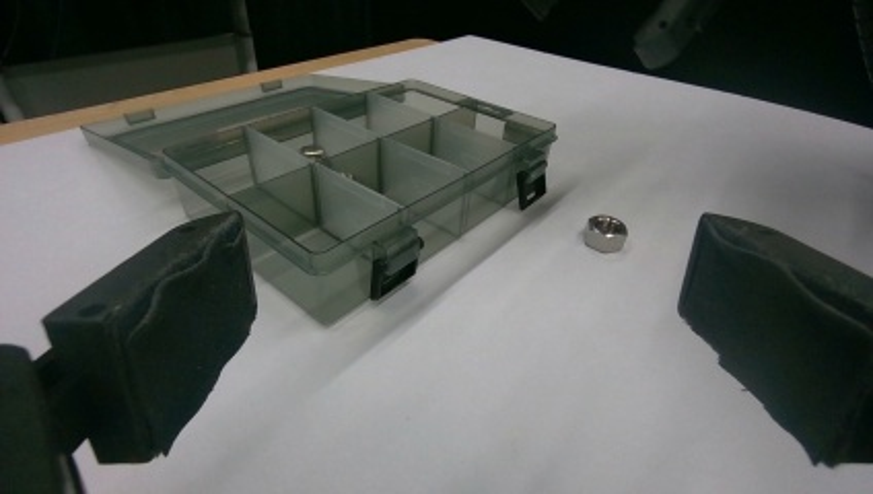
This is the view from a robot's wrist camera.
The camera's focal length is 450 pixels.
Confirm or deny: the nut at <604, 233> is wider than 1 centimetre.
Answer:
Yes
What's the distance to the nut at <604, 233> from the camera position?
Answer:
25.0 centimetres
